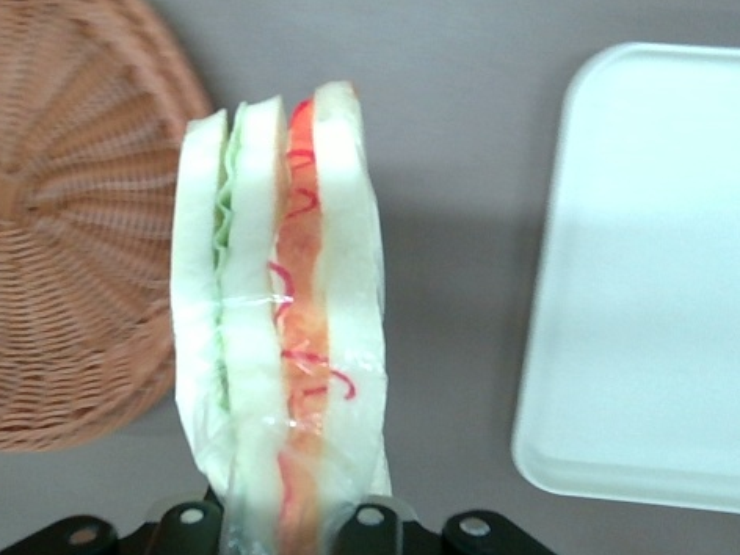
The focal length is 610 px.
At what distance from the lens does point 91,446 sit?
40.8 centimetres

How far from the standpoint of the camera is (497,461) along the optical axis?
398 millimetres

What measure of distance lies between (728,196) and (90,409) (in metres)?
0.38

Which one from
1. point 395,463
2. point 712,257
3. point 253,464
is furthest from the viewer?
point 395,463

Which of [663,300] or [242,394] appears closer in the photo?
[242,394]

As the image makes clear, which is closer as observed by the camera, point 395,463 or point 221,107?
point 221,107

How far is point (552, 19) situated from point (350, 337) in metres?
0.26

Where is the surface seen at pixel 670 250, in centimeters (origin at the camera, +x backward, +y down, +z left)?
(-35.2, -1.6, -16.9)

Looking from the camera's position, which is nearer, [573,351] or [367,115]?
[367,115]

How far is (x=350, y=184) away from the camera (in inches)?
6.04

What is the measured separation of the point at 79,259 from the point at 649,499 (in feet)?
1.25

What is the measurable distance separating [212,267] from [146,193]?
0.728 feet

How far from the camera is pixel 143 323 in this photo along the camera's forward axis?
36.1cm

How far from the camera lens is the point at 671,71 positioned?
1.072 feet

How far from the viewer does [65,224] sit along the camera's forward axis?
348mm

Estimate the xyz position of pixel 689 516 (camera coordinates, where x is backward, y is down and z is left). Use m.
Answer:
(-0.403, 0.154, -0.204)

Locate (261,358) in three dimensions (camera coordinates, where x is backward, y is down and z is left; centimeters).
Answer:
(-13.3, 1.8, 2.4)

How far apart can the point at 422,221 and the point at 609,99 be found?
0.389ft

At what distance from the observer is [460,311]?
371 mm

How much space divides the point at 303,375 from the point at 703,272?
30.3cm

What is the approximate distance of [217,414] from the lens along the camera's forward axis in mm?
130

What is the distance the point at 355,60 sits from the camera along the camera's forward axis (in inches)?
13.13

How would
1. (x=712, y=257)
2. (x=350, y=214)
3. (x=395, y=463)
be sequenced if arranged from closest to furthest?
(x=350, y=214)
(x=712, y=257)
(x=395, y=463)
